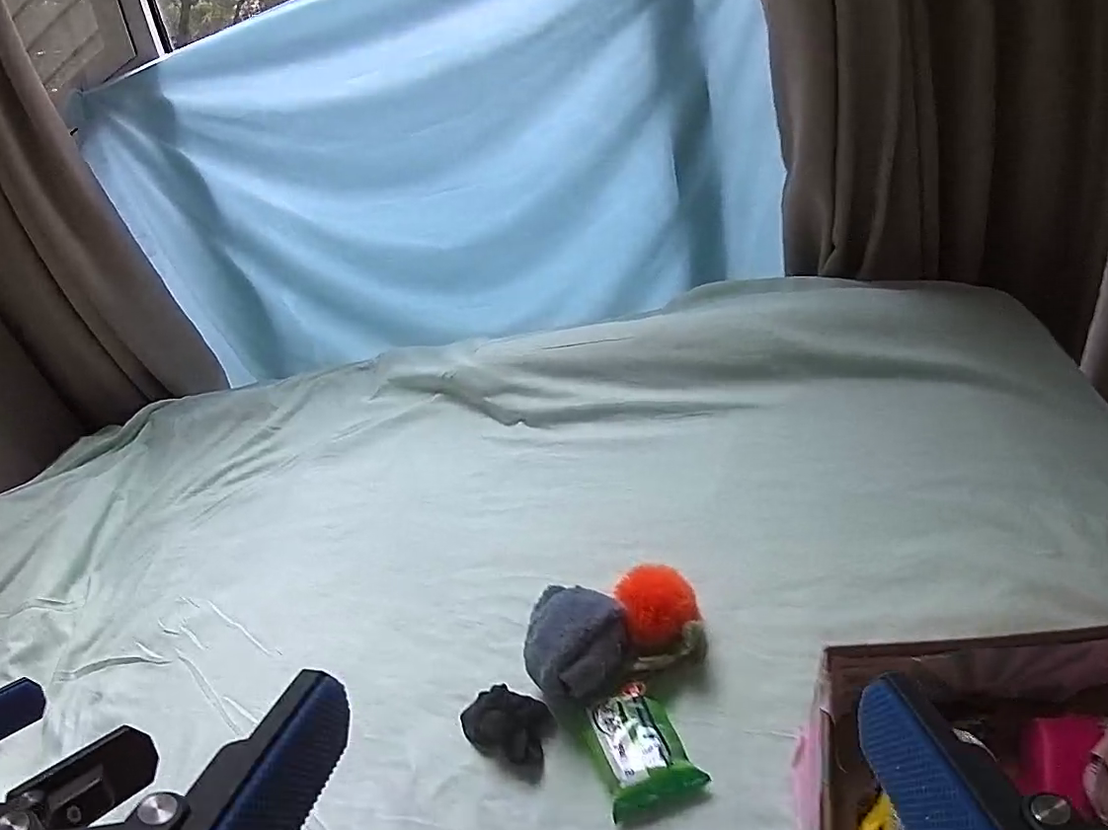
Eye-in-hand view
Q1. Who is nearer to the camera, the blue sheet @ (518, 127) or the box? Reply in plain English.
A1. The box.

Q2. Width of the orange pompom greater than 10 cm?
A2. No.

